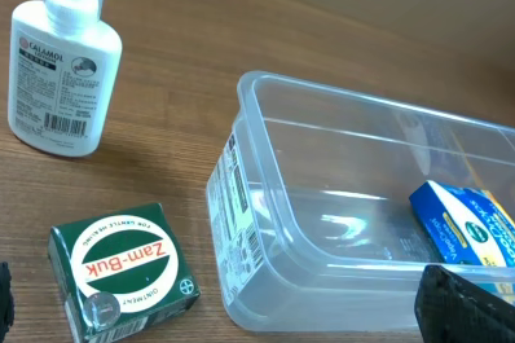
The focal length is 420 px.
Q: Where, right or left, would the bottle near (65, 45) be in a left-right mirrored copy of the picture?
A: right
Q: To move the container near (335, 150) toward the frame edge it is already nearest, should the wrist yaw left or right?
A: left
Q: Suppose the container near (335, 150) gets nudged to the right in the picture; would it end up more centred?
A: no
